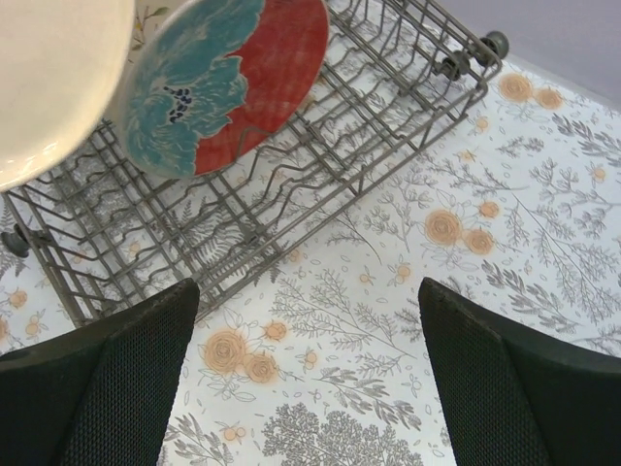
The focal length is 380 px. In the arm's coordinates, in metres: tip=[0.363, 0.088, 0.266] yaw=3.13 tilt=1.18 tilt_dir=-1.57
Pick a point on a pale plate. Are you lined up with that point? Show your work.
Pale plate: at (63, 49)
Where the gripper would land, going straight down: (319, 330)
Offset right in the picture ≈ -0.091 m
Offset up in the picture ≈ 0.084 m
Picture right, in the arm's axes = (cos(yaw), sin(yaw)) = (cos(3.13), sin(3.13)) = (-1.000, 0.012)
Picture up, in the arm's axes = (-sin(yaw), cos(yaw)) = (-0.012, -1.000)
Move = offset right × picture right + offset up × picture up = -0.091 × (-1.000, 0.012) + 0.084 × (-0.012, -1.000) = (0.090, -0.085) m
Target = tip + move = (0.363, 0.088) + (0.090, -0.085) = (0.453, 0.003) m
Distance to move = √(0.090² + (-0.085)²) = 0.124 m
Lined up (within 0.02 m)? 0.124 ≥ 0.02, so no
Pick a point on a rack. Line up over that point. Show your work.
Rack: at (113, 232)
Where the gripper would land, going straight down: (319, 330)
Offset right in the picture ≈ -0.232 m
Offset up in the picture ≈ 0.107 m
Picture right, in the arm's axes = (cos(yaw), sin(yaw)) = (cos(3.13), sin(3.13)) = (-1.000, 0.012)
Picture up, in the arm's axes = (-sin(yaw), cos(yaw)) = (-0.012, -1.000)
Move = offset right × picture right + offset up × picture up = -0.232 × (-1.000, 0.012) + 0.107 × (-0.012, -1.000) = (0.231, -0.110) m
Target = tip + move = (0.363, 0.088) + (0.231, -0.110) = (0.594, -0.022) m
Distance to move = √(0.231² + (-0.110)²) = 0.256 m
Lined up to begin with (within 0.02 m)? 0.256 ≥ 0.02, so no
